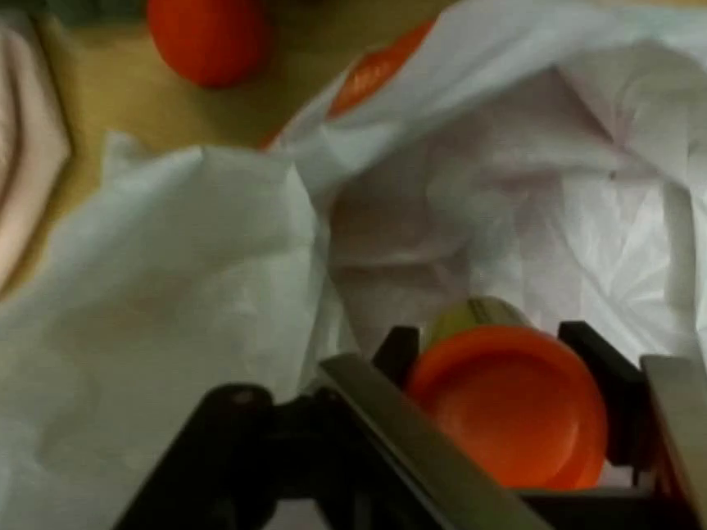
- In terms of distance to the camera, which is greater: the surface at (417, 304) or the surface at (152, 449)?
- the surface at (417, 304)
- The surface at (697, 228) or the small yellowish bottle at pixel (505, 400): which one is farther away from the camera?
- the surface at (697, 228)
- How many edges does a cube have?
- A cube has twelve edges.
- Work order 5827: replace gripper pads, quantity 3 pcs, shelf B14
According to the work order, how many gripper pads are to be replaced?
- 3 pcs
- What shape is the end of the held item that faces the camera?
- The end facing the camera is round, like a disc.
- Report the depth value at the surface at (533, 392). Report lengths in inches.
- ~4.9 inches
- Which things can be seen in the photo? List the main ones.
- White plastic bag, black and metal gripper, orange-capped container, red-orange object, pale pink cloth-like item
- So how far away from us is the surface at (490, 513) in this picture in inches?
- ~3.0 inches
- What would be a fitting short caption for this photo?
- Gripper holding an item over a plastic bag
